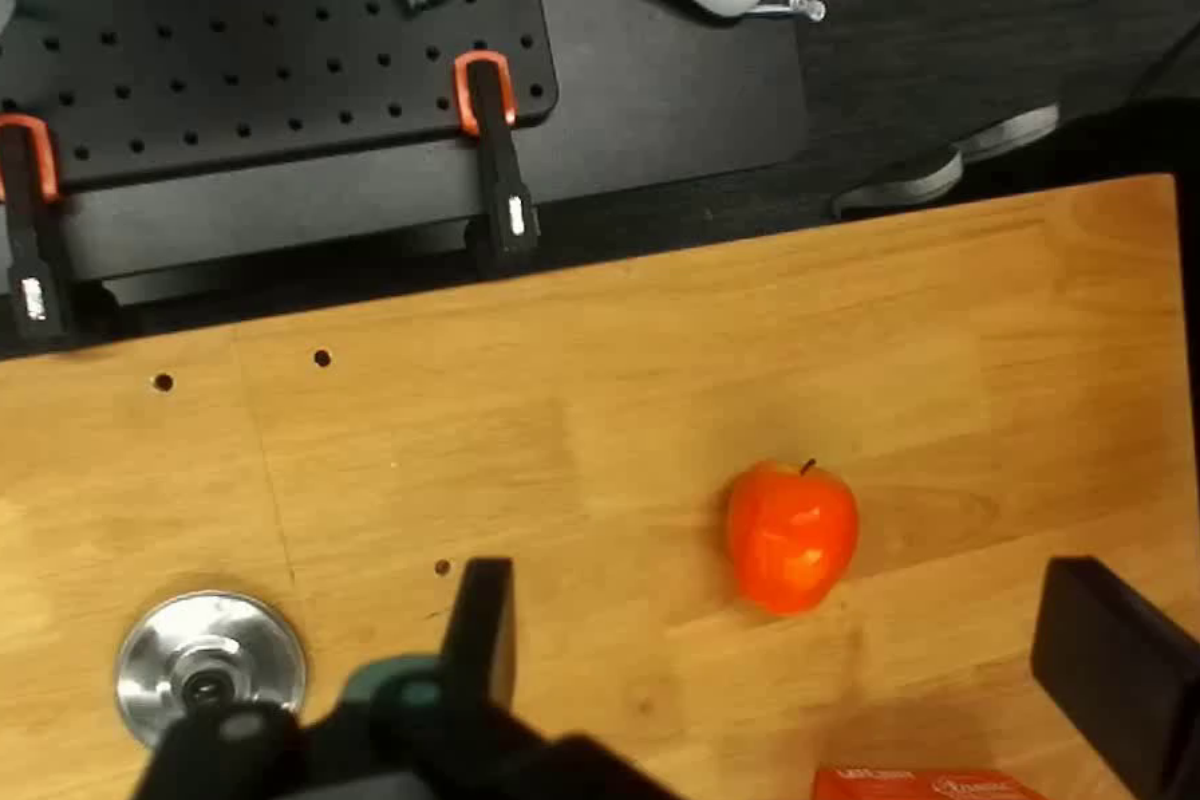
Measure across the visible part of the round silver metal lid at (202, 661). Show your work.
True size ≈ 9.1 cm
Endpoints: (115, 683), (296, 639)
Size in the image = √((296 − 115)² + (683 − 639)²) = 186 px
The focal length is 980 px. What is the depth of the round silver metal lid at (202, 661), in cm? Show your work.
Depth = focal length × true size / size in the image = 980 × 9.1 / 186 = 47.9 cm
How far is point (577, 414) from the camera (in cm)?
56.0
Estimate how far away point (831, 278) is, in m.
0.589
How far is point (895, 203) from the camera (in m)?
1.239
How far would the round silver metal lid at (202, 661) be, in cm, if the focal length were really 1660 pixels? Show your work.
Depth = focal length × true size / size in the image = 1660 × 9.1 / 186 = 81.2 cm
